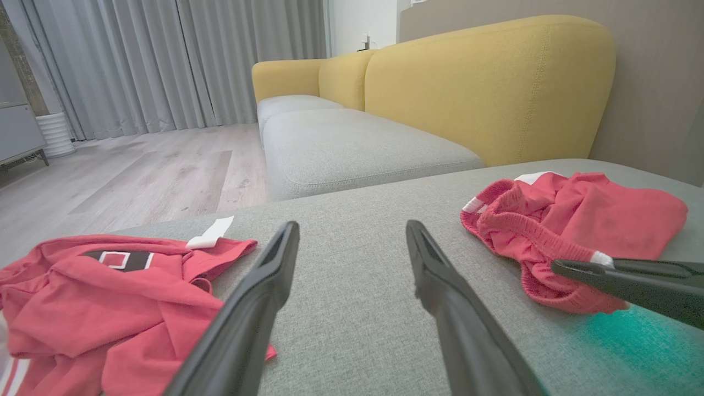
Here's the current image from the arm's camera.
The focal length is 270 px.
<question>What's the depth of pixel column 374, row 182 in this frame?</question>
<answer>Roughly 62.7 cm.</answer>
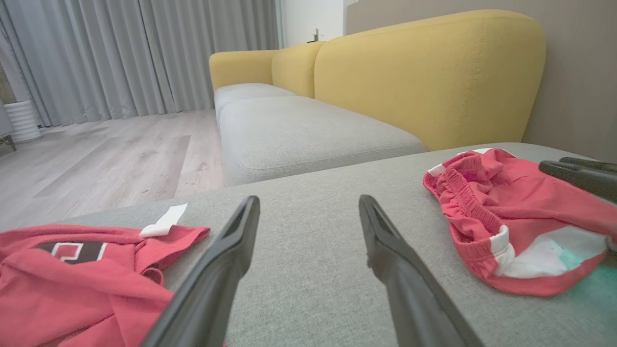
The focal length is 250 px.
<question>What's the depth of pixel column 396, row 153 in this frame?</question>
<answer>Roughly 68.5 cm.</answer>
